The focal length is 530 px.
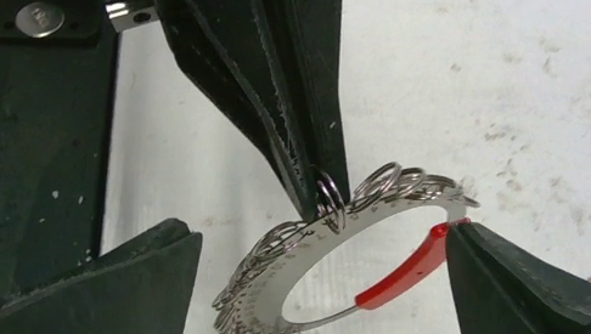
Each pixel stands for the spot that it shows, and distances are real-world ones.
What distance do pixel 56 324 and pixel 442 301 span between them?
259 millimetres

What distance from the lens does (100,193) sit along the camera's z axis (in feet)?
1.040

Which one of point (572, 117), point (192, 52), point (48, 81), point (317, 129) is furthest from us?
point (572, 117)

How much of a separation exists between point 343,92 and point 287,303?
0.496 feet

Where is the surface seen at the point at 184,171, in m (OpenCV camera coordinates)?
(-0.067, 0.003, 0.329)

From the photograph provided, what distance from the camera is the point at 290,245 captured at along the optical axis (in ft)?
0.581

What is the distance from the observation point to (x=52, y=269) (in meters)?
0.294

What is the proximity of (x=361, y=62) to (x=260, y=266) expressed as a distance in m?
0.231

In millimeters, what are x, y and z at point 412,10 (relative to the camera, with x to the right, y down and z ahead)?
(93, -123, 411)

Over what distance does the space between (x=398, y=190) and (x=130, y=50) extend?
0.263 m

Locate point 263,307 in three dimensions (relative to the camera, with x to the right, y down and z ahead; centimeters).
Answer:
(-1.2, 5.6, 20.9)

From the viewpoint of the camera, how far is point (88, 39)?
36.3 cm

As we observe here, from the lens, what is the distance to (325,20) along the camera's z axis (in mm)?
143

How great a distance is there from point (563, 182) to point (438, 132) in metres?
0.092

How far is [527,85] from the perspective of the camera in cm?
38.5

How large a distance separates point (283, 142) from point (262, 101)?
0.55 inches

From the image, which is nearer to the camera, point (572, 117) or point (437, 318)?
point (437, 318)

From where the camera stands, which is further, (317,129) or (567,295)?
(317,129)

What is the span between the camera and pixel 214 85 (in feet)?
0.601

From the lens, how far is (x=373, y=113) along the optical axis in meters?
0.361

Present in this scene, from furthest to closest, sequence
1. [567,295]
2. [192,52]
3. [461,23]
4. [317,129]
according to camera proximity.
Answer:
[461,23] > [192,52] > [317,129] > [567,295]

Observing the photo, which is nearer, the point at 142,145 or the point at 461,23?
the point at 142,145

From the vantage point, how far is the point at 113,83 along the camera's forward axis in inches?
14.10
